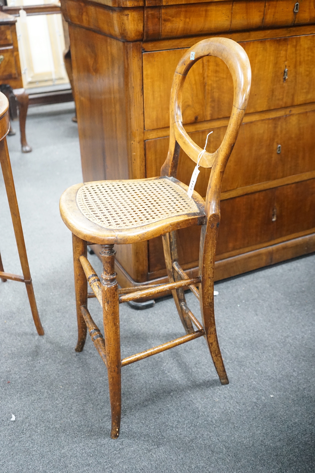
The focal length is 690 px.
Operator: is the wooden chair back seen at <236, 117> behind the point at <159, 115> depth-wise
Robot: no
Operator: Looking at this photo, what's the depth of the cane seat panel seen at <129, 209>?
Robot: about 1.69 metres
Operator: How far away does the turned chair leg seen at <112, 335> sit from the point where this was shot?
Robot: about 1.66 metres
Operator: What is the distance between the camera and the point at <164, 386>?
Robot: about 1.92 metres
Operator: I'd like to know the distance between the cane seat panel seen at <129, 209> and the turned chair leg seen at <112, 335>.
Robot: about 0.31 metres
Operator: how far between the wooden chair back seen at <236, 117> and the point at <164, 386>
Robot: about 0.79 metres
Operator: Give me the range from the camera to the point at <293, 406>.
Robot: about 1.84 metres
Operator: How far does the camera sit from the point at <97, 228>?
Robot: about 1.60 metres
